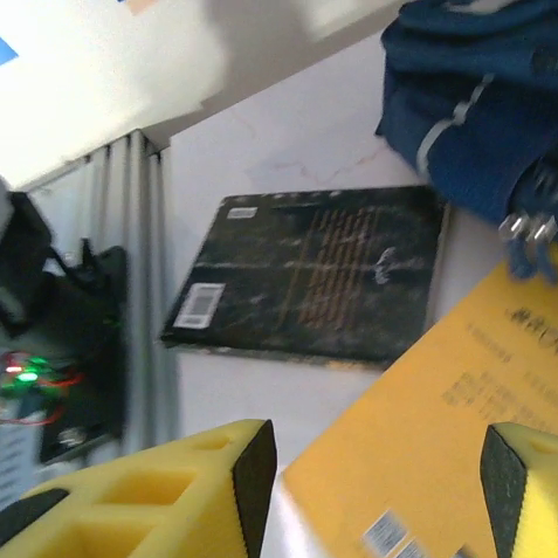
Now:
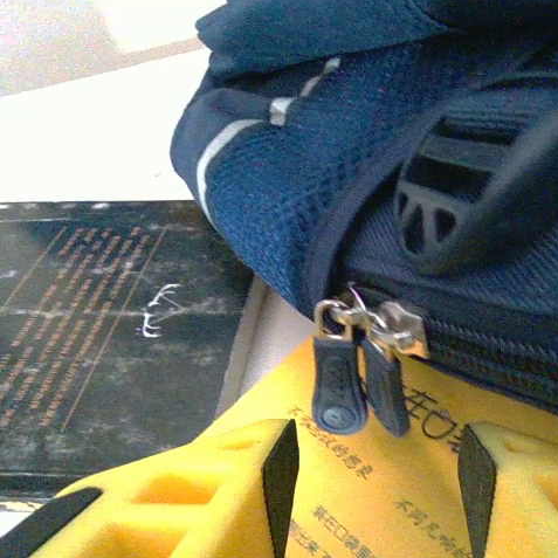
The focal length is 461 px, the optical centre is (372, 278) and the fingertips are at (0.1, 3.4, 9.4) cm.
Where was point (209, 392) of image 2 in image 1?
[420, 314]
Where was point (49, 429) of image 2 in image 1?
[341, 330]
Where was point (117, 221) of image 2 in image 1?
[348, 204]
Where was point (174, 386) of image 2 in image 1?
[401, 310]
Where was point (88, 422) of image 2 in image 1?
[359, 327]
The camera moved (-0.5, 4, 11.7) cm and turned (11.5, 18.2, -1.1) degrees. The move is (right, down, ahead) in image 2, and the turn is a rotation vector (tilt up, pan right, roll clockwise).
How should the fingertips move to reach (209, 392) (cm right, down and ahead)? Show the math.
Match in image 1: (420, 314)
Lens distortion: small
Without the rotation = (420, 314) rotated by (-11.5, -18.2, 1.1) degrees = (269, 412)
Parallax in x = 269 - 209 = 60 px
Pixels from centre = 269 - 372 = -103 px
Depth = (focal length · move right - pixels from centre · move ahead) / parallax = (461 · (-0.5) - (-103) · 11.7) / 60 = (-230.5 - (-1205.1)) / 60 = 974.6 / 60 = 16.2 cm
Right of the camera = (x - centre x) · depth / focal length = (209 - 372) · 16.2 / 461 = -5.7 cm
Down from the camera = (y - centre y) · depth / focal length = (392 - 278) · 16.2 / 461 = 4.0 cm
Offset = (right, down, depth) - fingertips = (-5.7, 4.0, 16.2) - (0.1, 3.4, 9.4) = (-5.8, 0.6, 6.8) cm
Between the fingers? no
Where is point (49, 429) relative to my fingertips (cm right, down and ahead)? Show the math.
Match in image 1: (341, 330)
Lens distortion: small
Without the rotation = (341, 330) rotated by (-11.5, -18.2, 1.1) degrees = (177, 434)
Parallax in x = 177 - 49 = 128 px
Pixels from centre = 177 - 372 = -195 px
Depth = (focal length · move right - pixels from centre · move ahead) / parallax = (461 · (-0.5) - (-195) · 11.7) / 128 = (-230.5 - (-2281.5)) / 128 = 2051 / 128 = 16.0 cm
Right of the camera = (x - centre x) · depth / focal length = (49 - 372) · 16.0 / 461 = -11.2 cm
Down from the camera = (y - centre y) · depth / focal length = (429 - 278) · 16.0 / 461 = 5.2 cm
Offset = (right, down, depth) - fingertips = (-11.2, 5.2, 16.0) - (0.1, 3.4, 9.4) = (-11.3, 1.8, 6.6) cm
Between the fingers? no
